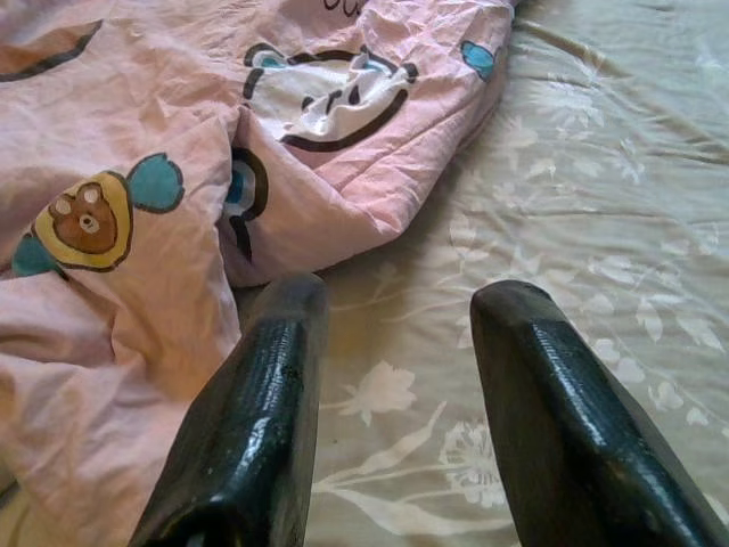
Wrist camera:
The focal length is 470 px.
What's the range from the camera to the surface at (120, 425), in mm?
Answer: 246 millimeters.
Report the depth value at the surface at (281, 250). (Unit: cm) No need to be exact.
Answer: 33 centimeters.
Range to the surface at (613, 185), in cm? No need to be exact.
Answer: 47 centimeters.
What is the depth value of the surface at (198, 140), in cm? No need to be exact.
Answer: 30 centimeters.
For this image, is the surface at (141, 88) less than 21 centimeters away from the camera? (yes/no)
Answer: No.
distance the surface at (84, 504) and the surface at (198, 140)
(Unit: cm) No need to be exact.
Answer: 21 centimeters.
